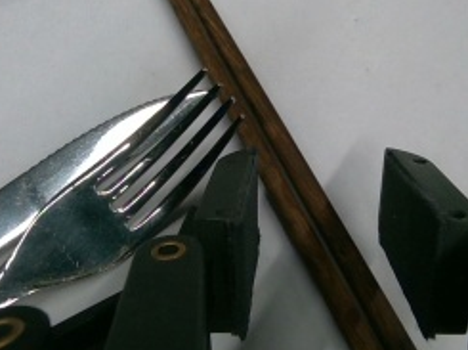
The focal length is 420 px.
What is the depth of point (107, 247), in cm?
10.5
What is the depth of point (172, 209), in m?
0.113
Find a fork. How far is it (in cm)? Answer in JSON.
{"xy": [92, 226], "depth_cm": 10.6}
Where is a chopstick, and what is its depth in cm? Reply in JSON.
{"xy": [381, 345], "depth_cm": 9.0}
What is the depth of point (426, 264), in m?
0.073
